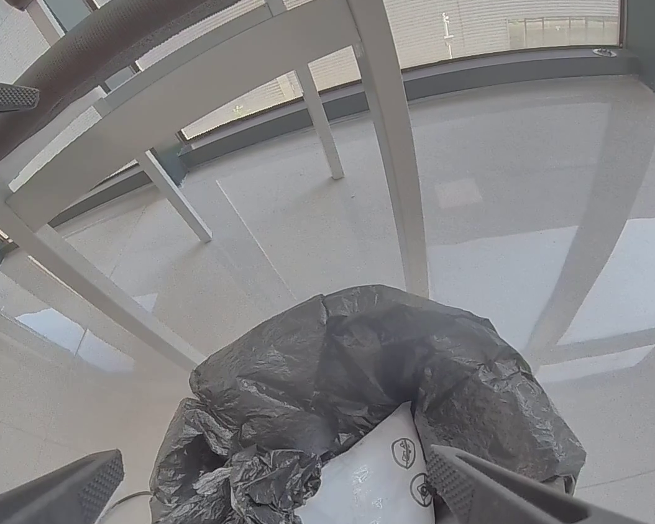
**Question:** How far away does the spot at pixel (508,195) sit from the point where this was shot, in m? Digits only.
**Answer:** 0.549

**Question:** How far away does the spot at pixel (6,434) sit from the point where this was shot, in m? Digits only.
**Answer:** 0.498

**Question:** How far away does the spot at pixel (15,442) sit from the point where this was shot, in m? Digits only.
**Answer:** 0.477

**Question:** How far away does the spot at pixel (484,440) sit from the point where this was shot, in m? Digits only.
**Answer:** 0.145

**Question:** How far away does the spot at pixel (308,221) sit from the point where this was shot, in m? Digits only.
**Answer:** 0.649

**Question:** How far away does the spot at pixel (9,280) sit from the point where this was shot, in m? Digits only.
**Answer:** 1.042

